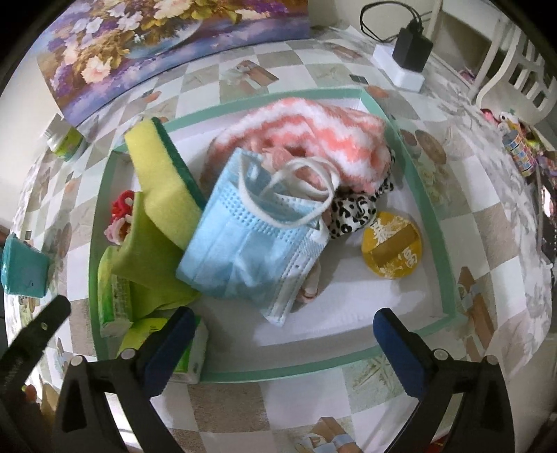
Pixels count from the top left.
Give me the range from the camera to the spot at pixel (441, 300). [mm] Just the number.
129
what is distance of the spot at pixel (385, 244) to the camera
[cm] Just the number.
13.7
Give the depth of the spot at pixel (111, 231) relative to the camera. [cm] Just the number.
14.7
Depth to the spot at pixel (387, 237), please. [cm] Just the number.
13.9
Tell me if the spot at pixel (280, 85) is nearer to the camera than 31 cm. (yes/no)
yes
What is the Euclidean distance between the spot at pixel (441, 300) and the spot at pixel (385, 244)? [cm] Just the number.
6.8
